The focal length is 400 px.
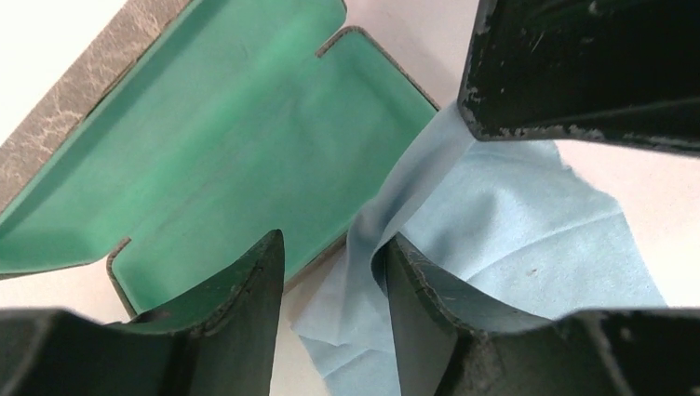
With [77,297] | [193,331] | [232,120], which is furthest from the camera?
[77,297]

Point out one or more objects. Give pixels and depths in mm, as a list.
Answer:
- open grey case (249, 126): 179 mm
- light blue cloth (518, 219): 154 mm

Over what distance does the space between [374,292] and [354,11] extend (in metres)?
0.123

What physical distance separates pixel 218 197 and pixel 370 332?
0.305 ft

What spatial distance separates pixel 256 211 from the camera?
183mm

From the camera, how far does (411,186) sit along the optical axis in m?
0.126

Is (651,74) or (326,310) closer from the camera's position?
(651,74)

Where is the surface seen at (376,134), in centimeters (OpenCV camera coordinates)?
(1.1, -2.7, 17.0)

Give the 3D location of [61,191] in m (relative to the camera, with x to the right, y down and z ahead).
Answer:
(-0.103, -0.002, 0.139)

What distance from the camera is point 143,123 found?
0.453ft

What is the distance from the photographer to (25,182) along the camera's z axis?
0.113 m

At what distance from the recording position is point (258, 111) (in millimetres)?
175

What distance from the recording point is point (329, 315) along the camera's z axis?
0.561ft

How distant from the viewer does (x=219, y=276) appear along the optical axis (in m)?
0.099

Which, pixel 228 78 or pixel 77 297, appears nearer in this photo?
pixel 228 78

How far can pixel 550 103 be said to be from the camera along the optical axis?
7.8cm

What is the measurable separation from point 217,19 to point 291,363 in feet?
0.451

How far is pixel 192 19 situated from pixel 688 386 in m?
0.122
